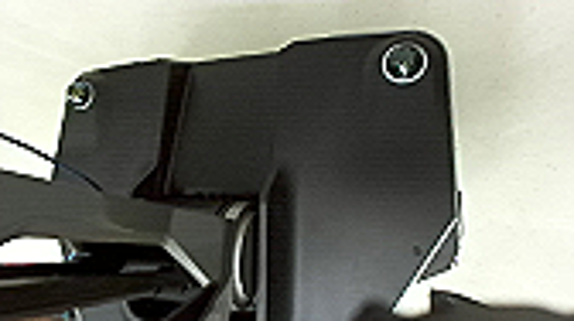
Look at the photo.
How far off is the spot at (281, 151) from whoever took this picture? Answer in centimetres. 41.3 cm
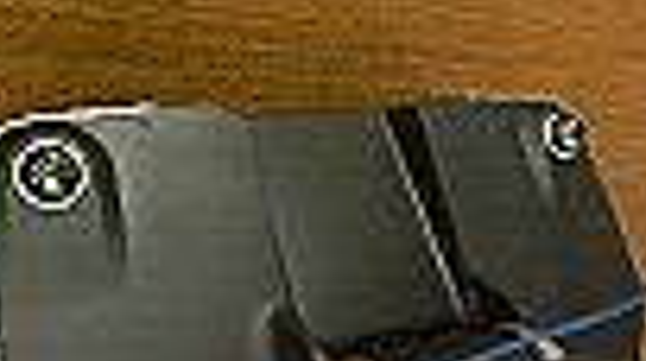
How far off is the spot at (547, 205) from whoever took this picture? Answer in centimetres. 63.1 cm
